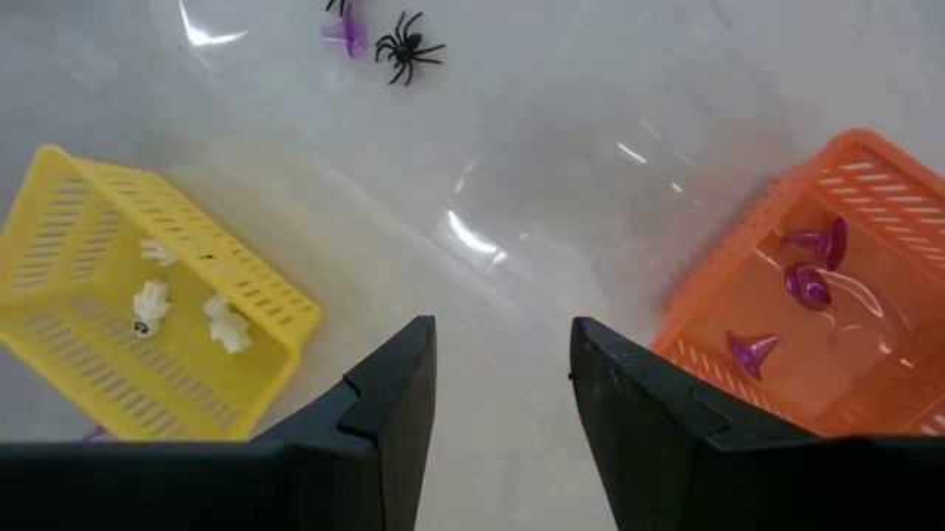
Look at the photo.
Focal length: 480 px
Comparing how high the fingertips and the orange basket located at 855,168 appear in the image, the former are lower.
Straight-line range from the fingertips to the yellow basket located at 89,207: 25.6 centimetres.
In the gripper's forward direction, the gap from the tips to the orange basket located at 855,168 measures 8.0 centimetres.
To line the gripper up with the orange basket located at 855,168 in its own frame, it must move 2.7 centimetres up.
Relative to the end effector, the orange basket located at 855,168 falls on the right.
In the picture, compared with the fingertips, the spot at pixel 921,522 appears lower.
